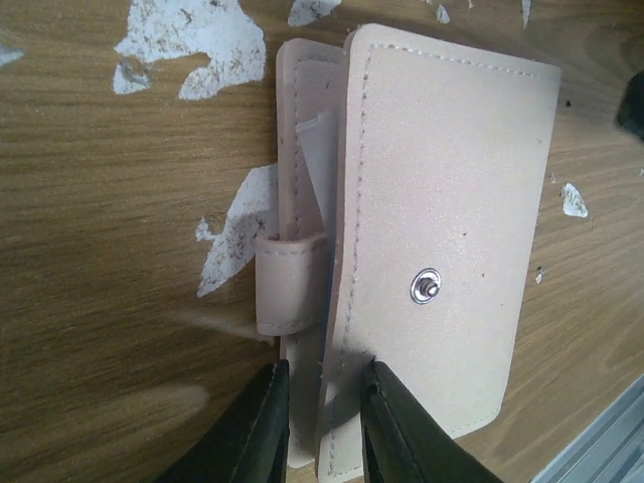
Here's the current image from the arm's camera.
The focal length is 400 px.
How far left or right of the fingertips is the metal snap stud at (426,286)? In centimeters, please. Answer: 2.5 centimeters to the right.
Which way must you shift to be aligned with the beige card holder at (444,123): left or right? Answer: Right.
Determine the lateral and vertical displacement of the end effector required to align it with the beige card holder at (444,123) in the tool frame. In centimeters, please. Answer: 2.7 centimeters to the right, 5.9 centimeters up.
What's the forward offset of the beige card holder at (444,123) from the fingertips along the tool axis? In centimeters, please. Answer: About 1.9 centimeters.
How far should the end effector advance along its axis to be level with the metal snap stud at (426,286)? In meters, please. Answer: About 0.010 meters.
